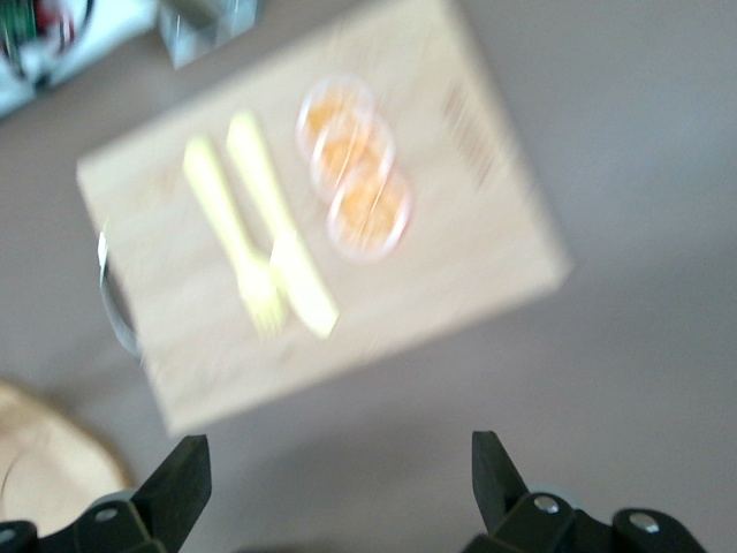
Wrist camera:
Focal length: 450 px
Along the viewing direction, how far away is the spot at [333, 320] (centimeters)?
33.8 centimeters
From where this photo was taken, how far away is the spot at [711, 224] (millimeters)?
302 millimeters
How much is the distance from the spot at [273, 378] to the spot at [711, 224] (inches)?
13.2 inches
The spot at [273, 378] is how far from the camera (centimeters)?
35.2 centimeters
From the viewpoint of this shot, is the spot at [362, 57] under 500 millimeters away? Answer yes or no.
Yes
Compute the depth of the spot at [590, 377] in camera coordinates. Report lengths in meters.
0.317 meters
